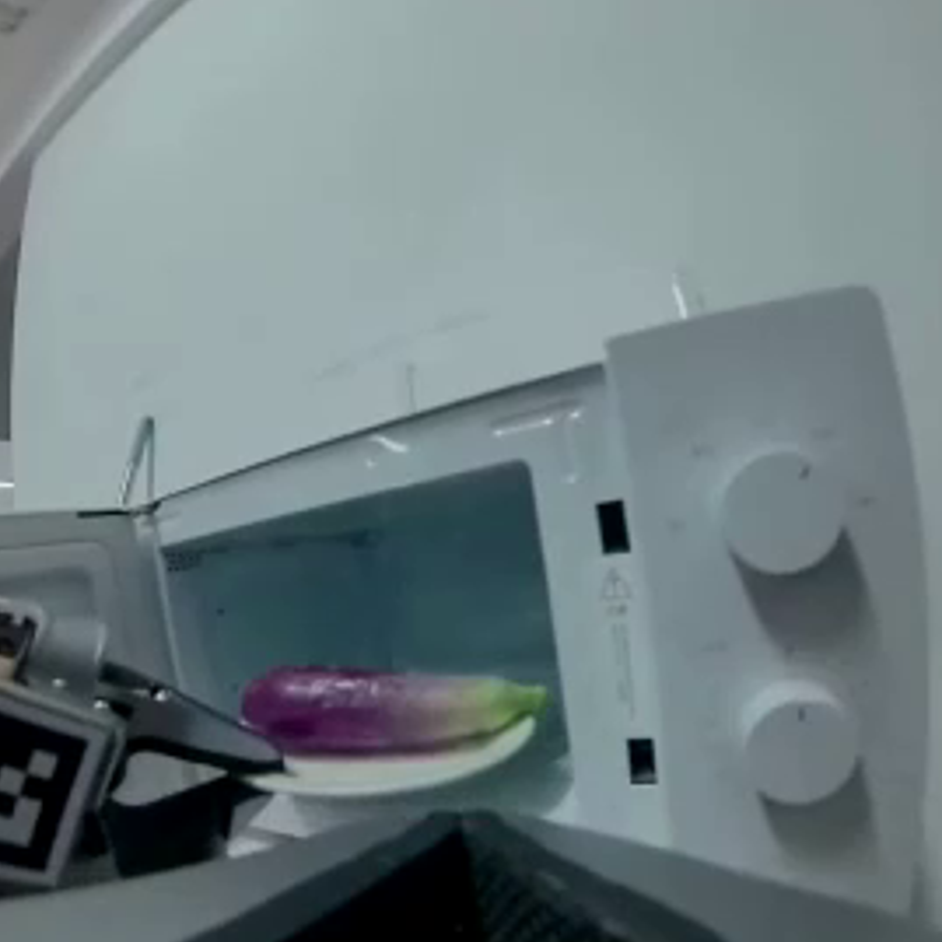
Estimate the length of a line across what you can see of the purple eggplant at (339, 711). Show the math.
Physical size ≈ 15.4 cm
Edges: (242, 706), (512, 721)
Size in the image = √((512 − 242)² + (721 − 706)²) = 270 px
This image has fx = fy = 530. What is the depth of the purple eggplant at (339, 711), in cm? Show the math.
Distance from the camera = focal length × physical size ÷ size in the image = 530 × 15.4 ÷ 270 = 30.2 cm
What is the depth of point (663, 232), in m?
0.499
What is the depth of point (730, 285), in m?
0.474
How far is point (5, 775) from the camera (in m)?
0.115
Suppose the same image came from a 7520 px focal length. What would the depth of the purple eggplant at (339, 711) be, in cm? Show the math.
Distance from the camera = focal length × physical size ÷ size in the image = 7520 × 15.4 ÷ 270 = 428.9 cm
